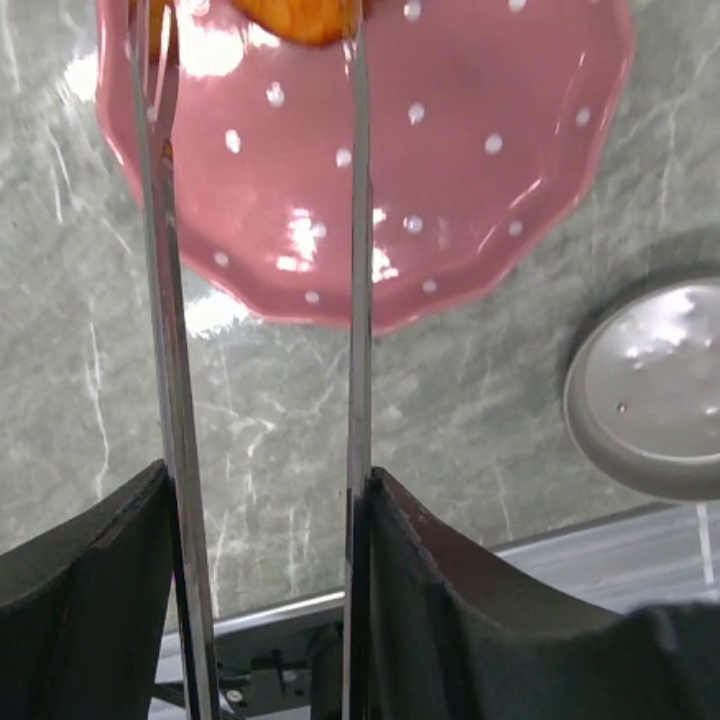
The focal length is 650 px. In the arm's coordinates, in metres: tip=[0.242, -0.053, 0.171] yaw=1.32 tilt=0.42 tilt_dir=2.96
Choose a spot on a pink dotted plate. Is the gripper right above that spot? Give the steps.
Pink dotted plate: pixel (493, 91)
Spot straight below the gripper: (299, 286)
Error right in the picture ≈ 0.075 m
Error up in the picture ≈ 0.080 m
Picture right, in the arm's axes = (cos(yaw), sin(yaw)) = (cos(1.32), sin(1.32)) = (0.248, 0.969)
Picture up, in the arm's axes = (-sin(yaw), cos(yaw)) = (-0.969, 0.248)
Move = error right × picture right + error up × picture up = 0.075 × (0.248, 0.969) + 0.080 × (-0.969, 0.248) = (-0.059, 0.093) m
Target = tip + move = (0.242, -0.053) + (-0.059, 0.093) = (0.183, 0.040) m
Length of the move = √((-0.059)² + 0.093²) = 0.110 m
Lined up (within 0.02 m)? 0.110 ≥ 0.02, so no
